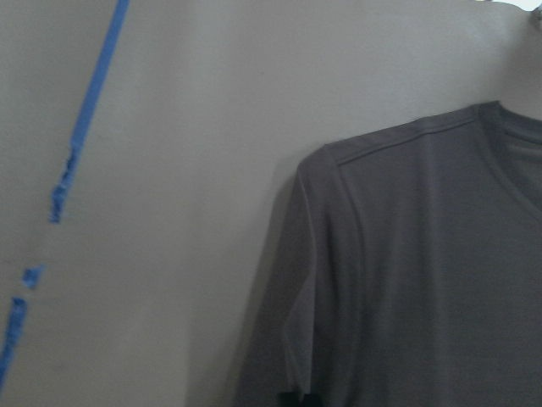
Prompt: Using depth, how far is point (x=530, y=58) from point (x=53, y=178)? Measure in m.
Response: ~0.402 m

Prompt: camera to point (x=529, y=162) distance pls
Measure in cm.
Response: ~31.0 cm

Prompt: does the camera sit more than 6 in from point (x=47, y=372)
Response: yes

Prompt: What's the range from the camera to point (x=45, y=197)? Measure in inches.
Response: ~10.1 in

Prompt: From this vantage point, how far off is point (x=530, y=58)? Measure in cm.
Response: ~34.9 cm

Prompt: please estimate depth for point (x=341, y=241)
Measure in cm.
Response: ~26.8 cm

